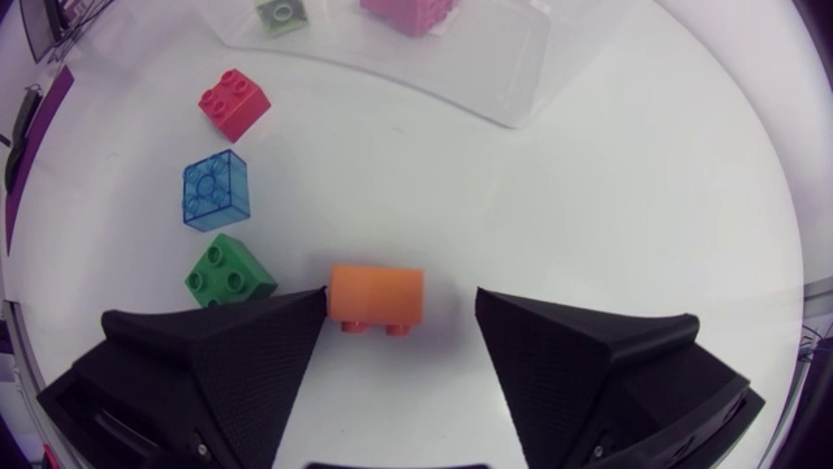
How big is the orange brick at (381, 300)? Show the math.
Physical span ≈ 3.1 cm
Edge pixels: (329, 297), (422, 303)
Span in pixels = √((422 - 329)² + (303 - 297)²) = 93 px
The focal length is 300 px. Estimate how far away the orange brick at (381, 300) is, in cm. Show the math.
Depth = focal length × physical span / span in pixels = 300 × 3.1 / 93 = 10.0 cm
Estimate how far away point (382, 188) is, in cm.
13.9
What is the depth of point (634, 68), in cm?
17.0
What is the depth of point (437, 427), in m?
0.110
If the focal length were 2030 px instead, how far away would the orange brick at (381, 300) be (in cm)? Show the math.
Depth = focal length × physical span / span in pixels = 2030 × 3.1 / 93 = 67.7 cm
